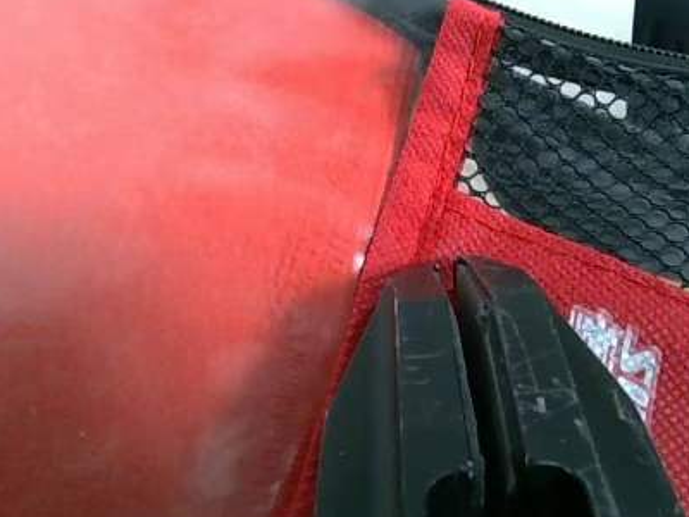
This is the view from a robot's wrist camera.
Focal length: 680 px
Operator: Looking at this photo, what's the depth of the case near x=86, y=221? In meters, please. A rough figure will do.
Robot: 0.11 meters
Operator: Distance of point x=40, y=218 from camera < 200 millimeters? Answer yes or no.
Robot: Yes
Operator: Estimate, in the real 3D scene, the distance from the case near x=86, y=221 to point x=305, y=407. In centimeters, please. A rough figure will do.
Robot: 4 centimeters
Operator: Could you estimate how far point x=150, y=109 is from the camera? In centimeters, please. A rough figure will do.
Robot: 11 centimeters
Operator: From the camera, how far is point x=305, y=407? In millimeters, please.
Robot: 98 millimeters
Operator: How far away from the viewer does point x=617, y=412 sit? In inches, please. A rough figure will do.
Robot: 3 inches
